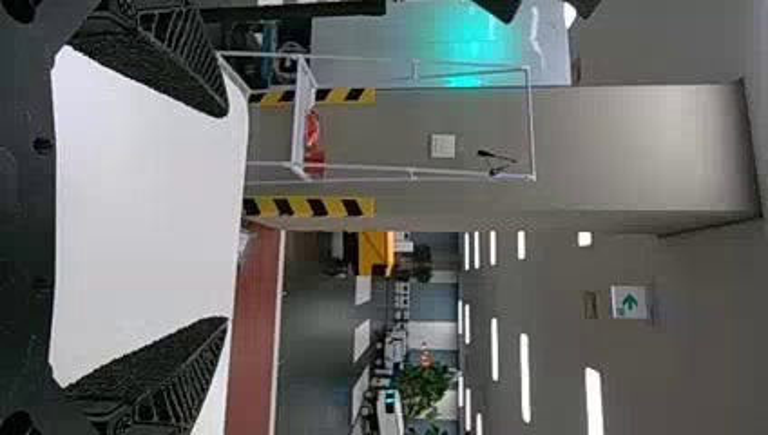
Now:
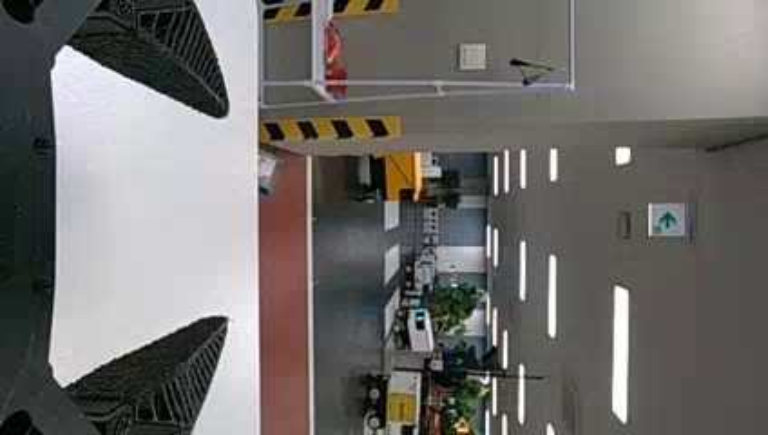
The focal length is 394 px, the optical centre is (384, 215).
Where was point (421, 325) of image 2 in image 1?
[390, 408]
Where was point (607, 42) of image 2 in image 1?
[563, 139]
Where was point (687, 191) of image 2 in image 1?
[647, 275]
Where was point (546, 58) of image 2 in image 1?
[510, 152]
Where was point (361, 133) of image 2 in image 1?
[336, 212]
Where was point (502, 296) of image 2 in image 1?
[475, 376]
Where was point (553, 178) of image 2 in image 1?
[521, 257]
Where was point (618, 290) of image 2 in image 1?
[589, 372]
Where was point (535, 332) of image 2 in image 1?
[509, 416]
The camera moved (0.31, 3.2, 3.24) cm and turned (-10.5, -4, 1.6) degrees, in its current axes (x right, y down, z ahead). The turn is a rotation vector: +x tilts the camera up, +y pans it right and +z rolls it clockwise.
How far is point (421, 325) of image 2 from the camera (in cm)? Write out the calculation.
In image 1: (390, 408)
Lens distortion: small
With the camera's turn undone = (390, 408) rotated by (10.5, 4, -1.6) degrees = (420, 325)
Shift in x = 420 - 421 = -1 px, too small to triangulate
Estimated depth: about 734.5 cm
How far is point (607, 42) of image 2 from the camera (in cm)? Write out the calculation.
In image 1: (563, 139)
Lens distortion: small
With the camera's turn undone = (563, 139) rotated by (10.5, 4, -1.6) degrees = (605, 50)
Shift in y = 50 - 42 = 8 px, too small to triangulate
Estimated depth: about 181.9 cm
